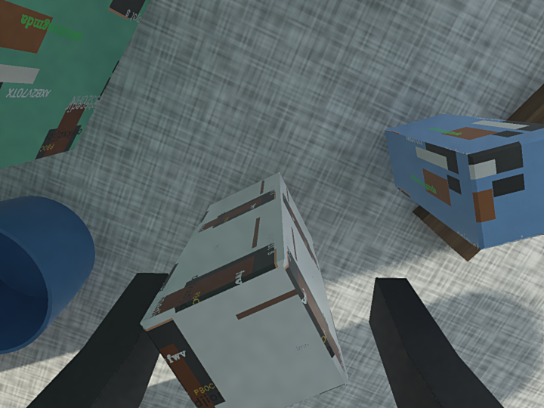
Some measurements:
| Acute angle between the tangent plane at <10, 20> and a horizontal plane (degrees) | 90° |
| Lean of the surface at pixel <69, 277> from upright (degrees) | 2° |
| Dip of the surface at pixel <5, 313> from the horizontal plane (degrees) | 86° |
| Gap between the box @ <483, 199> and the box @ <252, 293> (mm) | 41 millimeters |
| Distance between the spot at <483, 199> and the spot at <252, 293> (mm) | 59 millimeters |
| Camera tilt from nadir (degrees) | 16° |
